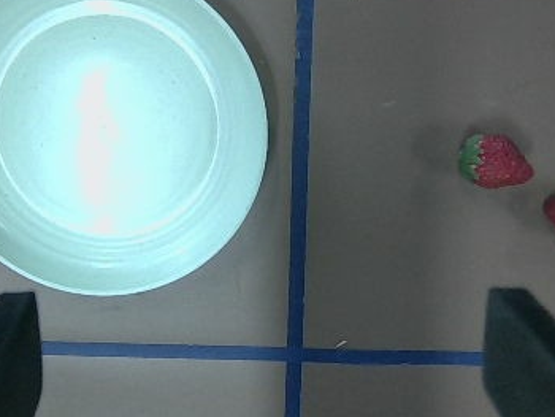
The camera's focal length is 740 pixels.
Q: lateral offset of the strawberry at (492, 160) from the end effector's fingertips. No need to be exact.

Right: 14 cm

The plate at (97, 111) sideways from the fingers: how far? No need to be exact.

Left: 8 cm

What's the depth to the plate? No need to be exact.

Roughly 44 cm

What's the depth of the strawberry at (492, 160) in this frame? No need to be exact.

Roughly 41 cm

